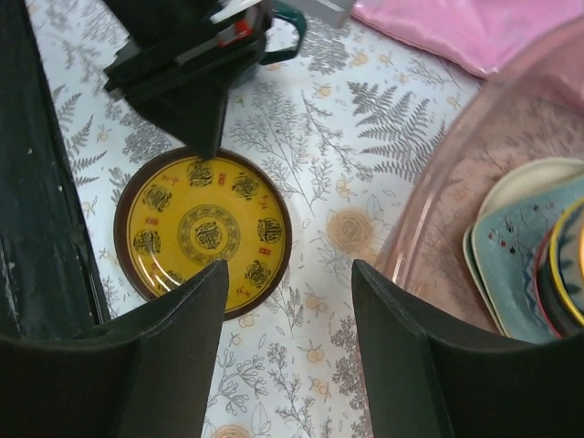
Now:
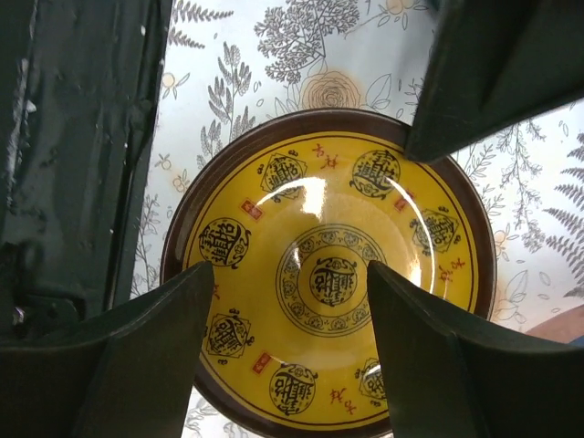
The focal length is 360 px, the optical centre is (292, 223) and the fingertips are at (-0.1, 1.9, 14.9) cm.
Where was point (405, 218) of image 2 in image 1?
[227, 187]
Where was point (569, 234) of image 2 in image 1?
[386, 157]
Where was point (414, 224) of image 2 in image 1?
[234, 187]
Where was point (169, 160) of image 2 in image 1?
[106, 251]
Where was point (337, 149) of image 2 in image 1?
[173, 172]
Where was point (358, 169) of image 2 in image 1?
[190, 176]
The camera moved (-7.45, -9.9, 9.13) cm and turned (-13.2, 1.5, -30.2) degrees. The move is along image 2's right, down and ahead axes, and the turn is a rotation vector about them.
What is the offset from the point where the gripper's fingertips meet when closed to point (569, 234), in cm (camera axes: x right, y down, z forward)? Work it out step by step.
In image 1: (386, 157)
Lens distortion: small
Corrected for the turn = (386, 157) rotated by (13.2, -1.5, 30.2) degrees = (424, 129)
Disparity in x = 424 - 569 = -145 px
Pixels from centre = 424 - 292 = 132 px
Depth = (focal length * move right - pixels from centre * move ahead) / disparity = (360 * (-7.45) - 132 * 9.13) / (-145) = (-2682 - 1205.16) / (-145) = -3887.16 / (-145) = 26.8 cm
Right of the camera ≈ 21.0 cm
Down from the camera ≈ 0.8 cm
Offset = (right, down, depth) - fingertips = (21.0, 0.8, 26.8) - (-0.1, 1.9, 14.9) = (21.1, -1.1, 11.9) cm
Is that point where the fingertips would close? no
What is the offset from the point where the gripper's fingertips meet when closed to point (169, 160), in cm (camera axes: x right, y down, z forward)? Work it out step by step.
In image 1: (106, 251)
Lens distortion: small
Corrected for the turn = (106, 251) rotated by (13.2, -1.5, 30.2) degrees = (120, 65)
Disparity in y = 65 - 160 = -95 px
Pixels from centre = 65 - 223 = -158 px
Depth = (focal length * move down - pixels from centre * move ahead) / disparity = (360 * (-9.9) - (-158) * 9.13) / (-95) = (-3564 - (-1442.54)) / (-95) = -2121.46 / (-95) = 22.3 cm
Right of the camera = (x - centre x) * depth / focal length = (169 - 292) * 22.3 / 360 = -7.6 cm
Down from the camera = (y - centre y) * depth / focal length = (160 - 223) * 22.3 / 360 = -3.9 cm
Offset = (right, down, depth) - fingertips = (-7.6, -3.9, 22.3) - (-0.1, 1.9, 14.9) = (-7.5, -5.8, 7.4) cm
Is that point where the fingertips would close? no
